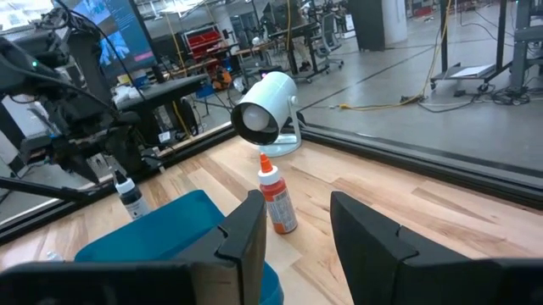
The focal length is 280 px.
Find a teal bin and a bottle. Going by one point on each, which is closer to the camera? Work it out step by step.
Teal bin: pixel (157, 235), depth ≈ 42.4 cm
Bottle: pixel (274, 190), depth ≈ 36.0 cm
Depths: 36.0 < 42.4
Closer: bottle
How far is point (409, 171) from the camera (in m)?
0.44
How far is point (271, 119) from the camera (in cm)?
58.0
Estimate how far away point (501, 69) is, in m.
2.62
